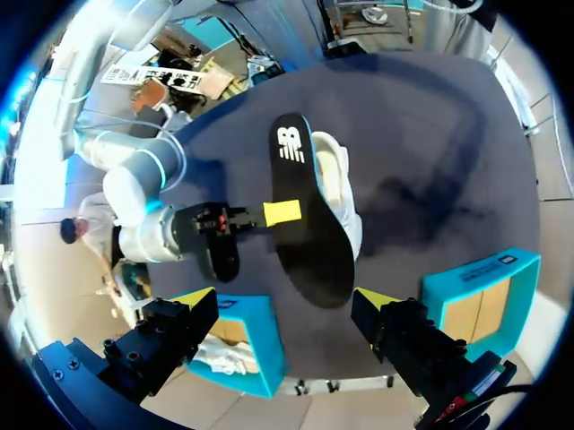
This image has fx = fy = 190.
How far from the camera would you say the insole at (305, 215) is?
214mm.
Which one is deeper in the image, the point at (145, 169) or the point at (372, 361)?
The point at (372, 361).
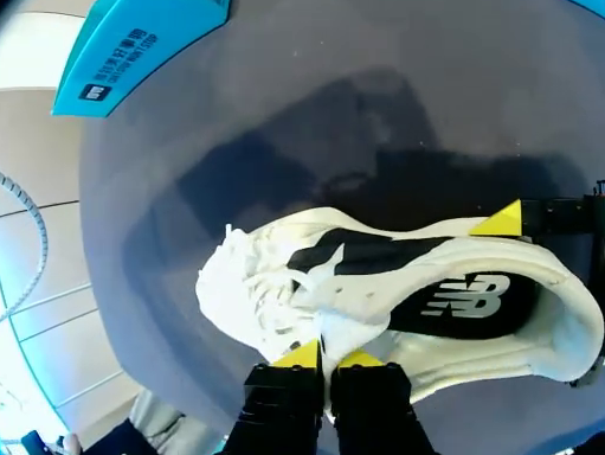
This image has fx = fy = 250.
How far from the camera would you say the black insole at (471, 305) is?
128mm.
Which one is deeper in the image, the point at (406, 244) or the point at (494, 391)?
The point at (494, 391).
